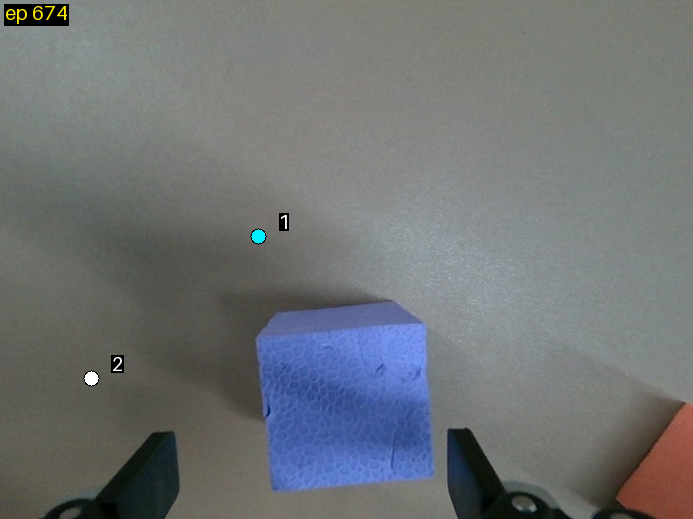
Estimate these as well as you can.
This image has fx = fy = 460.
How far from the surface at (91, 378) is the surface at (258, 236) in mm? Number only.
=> 107
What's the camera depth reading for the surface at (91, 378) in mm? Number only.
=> 220
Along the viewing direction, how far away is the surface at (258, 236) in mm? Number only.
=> 222
